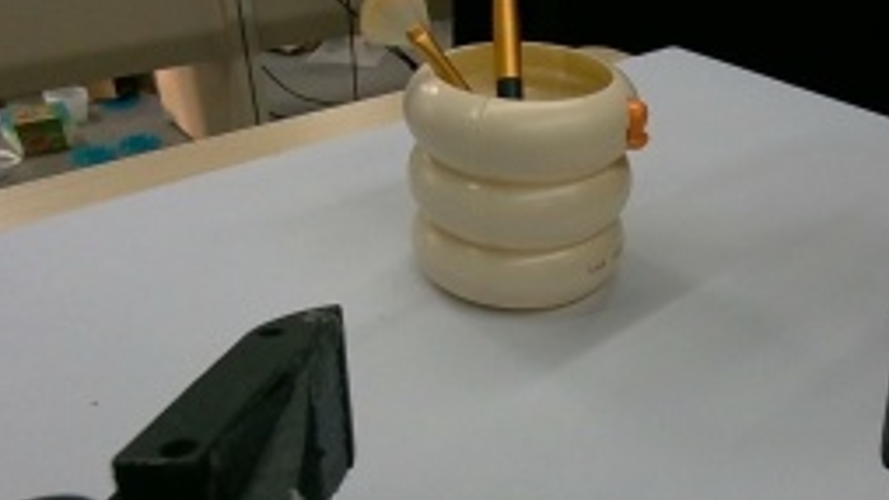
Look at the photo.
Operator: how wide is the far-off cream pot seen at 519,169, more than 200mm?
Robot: no
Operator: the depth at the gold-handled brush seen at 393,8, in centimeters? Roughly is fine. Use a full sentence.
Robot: The gold-handled brush seen at 393,8 lies at roughly 30cm from the camera.
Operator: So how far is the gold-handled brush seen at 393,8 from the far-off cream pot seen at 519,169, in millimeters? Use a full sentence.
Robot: Taking depth into account, the gold-handled brush seen at 393,8 and the far-off cream pot seen at 519,169 are 82mm apart.
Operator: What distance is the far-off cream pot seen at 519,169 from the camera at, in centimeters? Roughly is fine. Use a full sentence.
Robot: The range from the camera to the far-off cream pot seen at 519,169 is 30cm.
